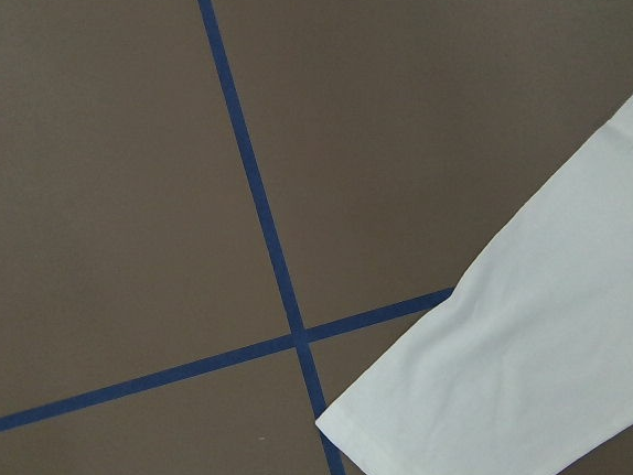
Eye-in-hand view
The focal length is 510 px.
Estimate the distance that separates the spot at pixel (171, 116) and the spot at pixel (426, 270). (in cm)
22.3 centimeters
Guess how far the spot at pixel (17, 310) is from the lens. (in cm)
37.9 centimeters
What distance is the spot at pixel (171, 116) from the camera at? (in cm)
39.3 centimeters
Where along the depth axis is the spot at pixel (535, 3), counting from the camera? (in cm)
38.8 centimeters
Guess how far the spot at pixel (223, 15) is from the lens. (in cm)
40.1 centimeters
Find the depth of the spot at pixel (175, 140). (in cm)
39.0 centimeters
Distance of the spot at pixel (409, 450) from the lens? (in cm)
35.0 centimeters
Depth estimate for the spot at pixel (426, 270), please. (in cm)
36.7 centimeters
